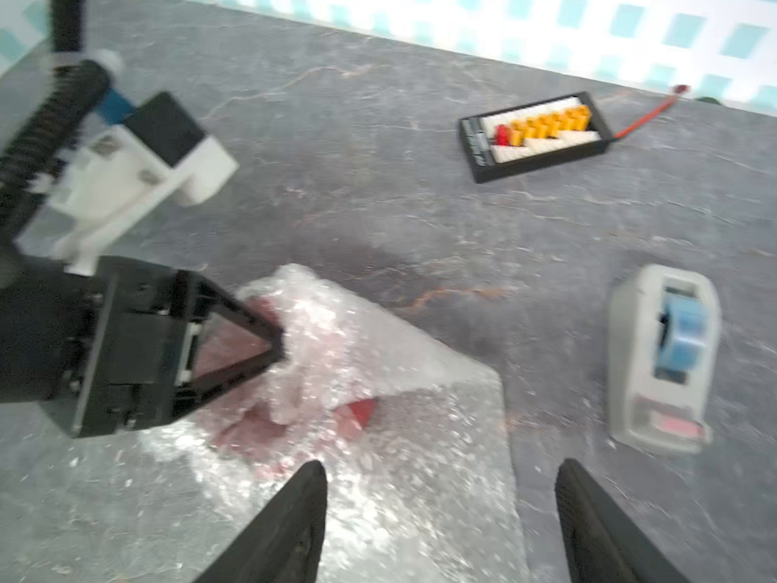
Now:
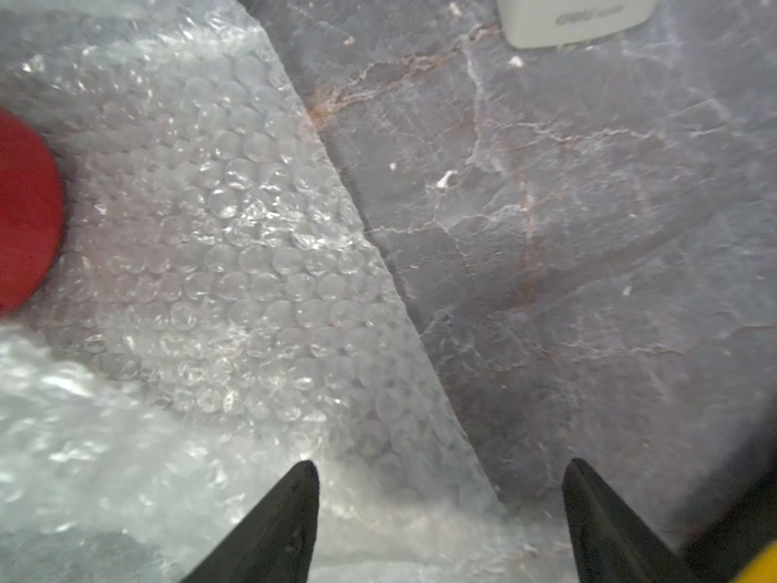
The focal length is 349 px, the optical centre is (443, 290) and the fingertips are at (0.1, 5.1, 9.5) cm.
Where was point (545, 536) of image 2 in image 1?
out of view
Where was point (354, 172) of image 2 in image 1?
[517, 463]
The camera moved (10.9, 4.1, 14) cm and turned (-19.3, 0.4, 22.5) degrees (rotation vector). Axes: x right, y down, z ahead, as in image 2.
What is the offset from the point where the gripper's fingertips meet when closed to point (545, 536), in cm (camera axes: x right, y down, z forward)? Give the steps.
Same point in image 1: out of view, so can't triangulate
Estimated depth ~ 11.9 cm
Right of the camera ~ 3.5 cm
Down from the camera ~ 7.8 cm
From the fingertips = (right, down, depth) - fingertips = (3.5, 7.8, 11.9) - (0.1, 5.1, 9.5) = (3.4, 2.7, 2.4) cm
Between the fingers? no
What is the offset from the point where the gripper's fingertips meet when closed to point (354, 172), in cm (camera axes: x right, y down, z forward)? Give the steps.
Same point in image 1: (517, 463)
Lens distortion: small
Without the rotation = (517, 463) rotated by (19.3, -0.4, -22.5) degrees = (542, 300)
Parallax in x = 542 - 354 = 188 px
Pixels from centre = 542 - 443 = 99 px
Depth = (focal length * move right - pixels from centre * move ahead) / parallax = (349 * 10.9 - 99 * 14) / 188 = (3804.1 - 1386) / 188 = 2418.1 / 188 = 12.9 cm
Right of the camera ~ -3.3 cm
Down from the camera ~ -4.0 cm
From the fingertips = (right, down, depth) - fingertips = (-3.3, -4.0, 12.9) - (0.1, 5.1, 9.5) = (-3.4, -9.1, 3.4) cm
Between the fingers? no
